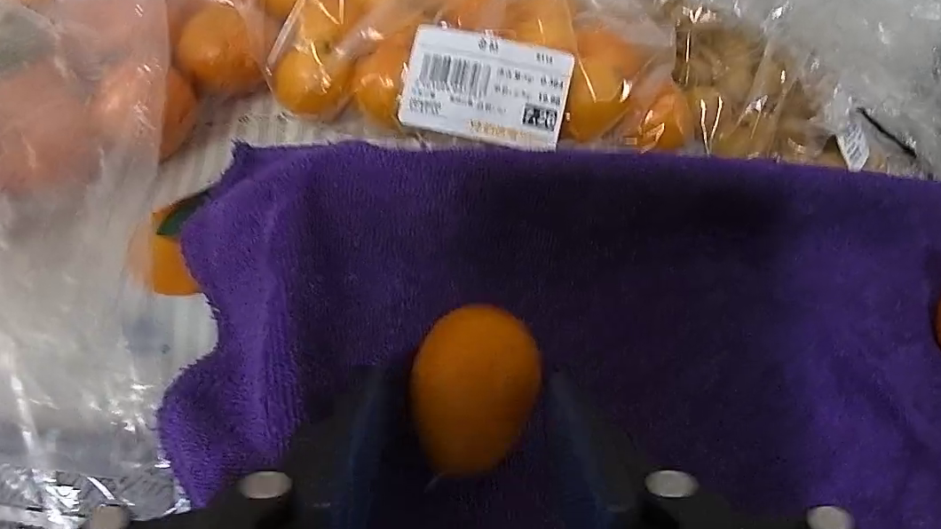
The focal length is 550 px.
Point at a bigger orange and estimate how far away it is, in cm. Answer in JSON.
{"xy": [478, 361], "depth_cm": 11.3}
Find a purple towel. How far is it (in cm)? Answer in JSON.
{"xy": [744, 313], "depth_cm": 17.1}
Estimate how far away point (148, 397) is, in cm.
12.0
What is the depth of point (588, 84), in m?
0.19
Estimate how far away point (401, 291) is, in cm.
14.4
